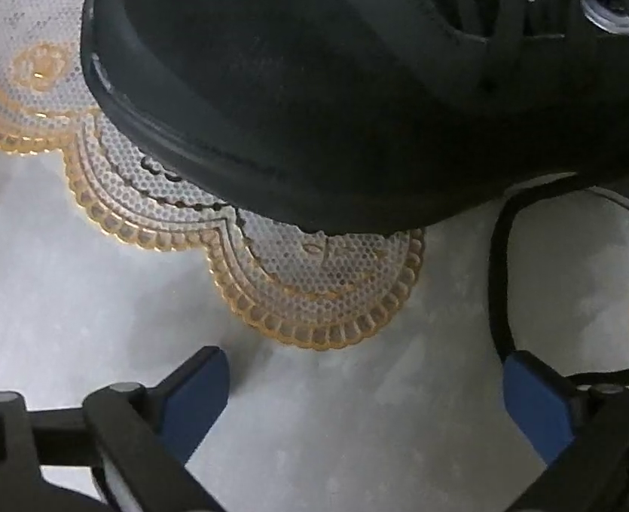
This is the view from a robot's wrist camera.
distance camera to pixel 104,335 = 15.7 centimeters
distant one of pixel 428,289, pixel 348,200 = pixel 428,289
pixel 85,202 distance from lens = 16.3 centimeters
